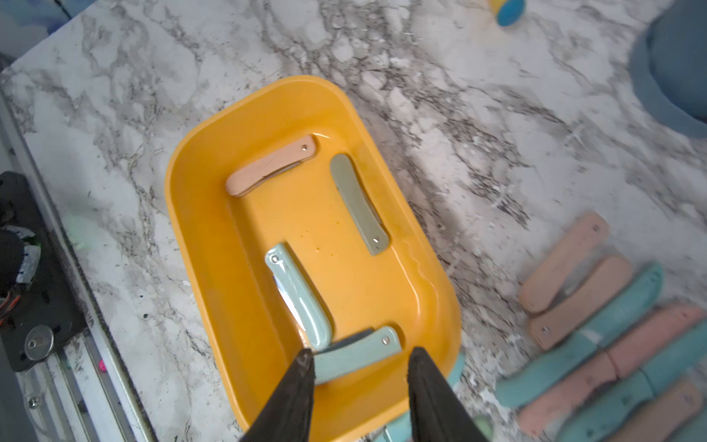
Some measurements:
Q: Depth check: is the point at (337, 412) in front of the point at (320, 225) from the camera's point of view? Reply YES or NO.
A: YES
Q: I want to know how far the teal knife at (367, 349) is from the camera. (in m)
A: 0.217 metres
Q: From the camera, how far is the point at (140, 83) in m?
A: 0.298 metres
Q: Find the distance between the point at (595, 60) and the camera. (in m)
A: 0.253 metres
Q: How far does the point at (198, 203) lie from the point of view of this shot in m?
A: 0.226 metres
